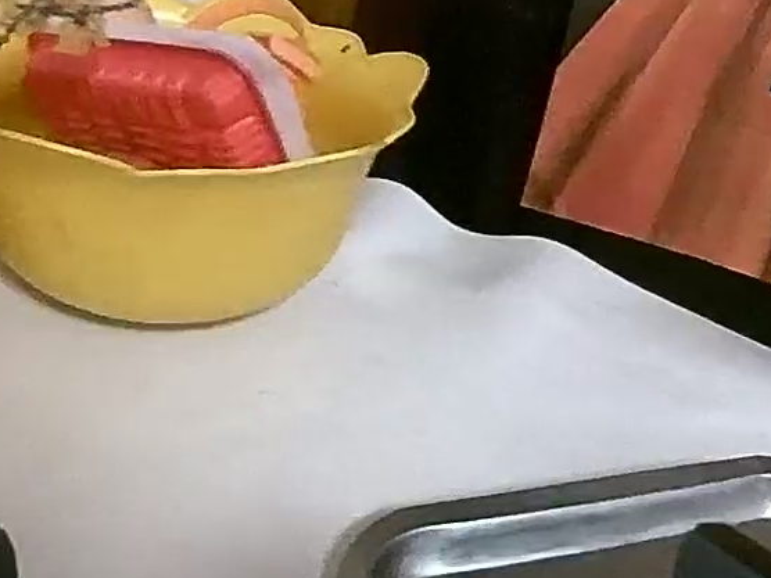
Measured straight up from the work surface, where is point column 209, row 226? 6.7 centimeters
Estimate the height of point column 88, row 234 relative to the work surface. 5.6 centimeters
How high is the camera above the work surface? 25.3 centimeters
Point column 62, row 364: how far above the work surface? 0.0 centimeters
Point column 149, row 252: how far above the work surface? 5.2 centimeters
